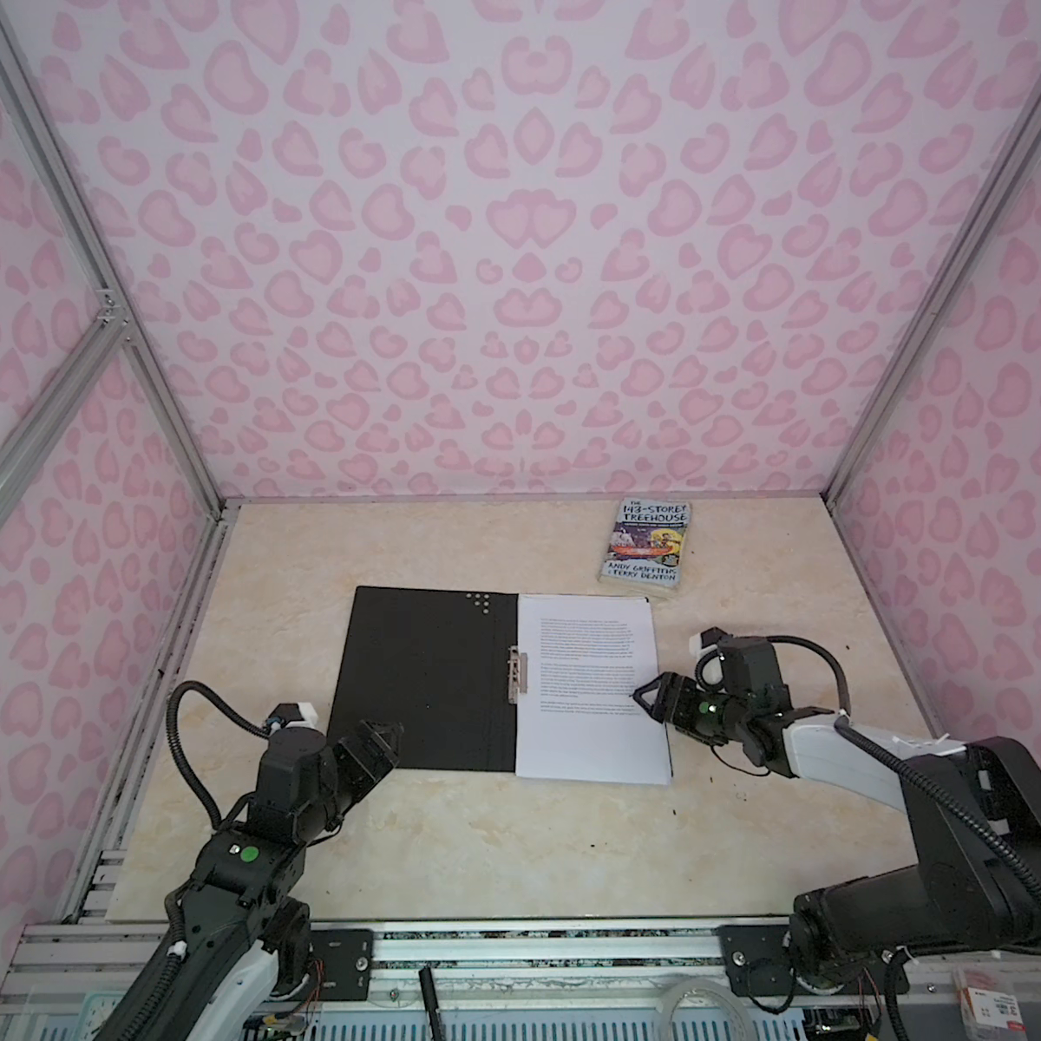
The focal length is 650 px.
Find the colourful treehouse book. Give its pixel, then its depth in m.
(644, 552), 1.120 m
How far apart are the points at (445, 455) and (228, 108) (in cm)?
59.1
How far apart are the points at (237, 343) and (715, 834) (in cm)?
99.4
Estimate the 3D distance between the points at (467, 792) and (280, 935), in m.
0.301
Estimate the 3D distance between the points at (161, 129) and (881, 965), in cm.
131.1
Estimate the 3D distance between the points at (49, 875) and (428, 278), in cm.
94.6
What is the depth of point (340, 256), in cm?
92.8
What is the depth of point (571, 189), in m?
0.866
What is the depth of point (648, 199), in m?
0.872
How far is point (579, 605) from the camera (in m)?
1.078
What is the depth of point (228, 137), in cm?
81.1
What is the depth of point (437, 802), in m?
0.877
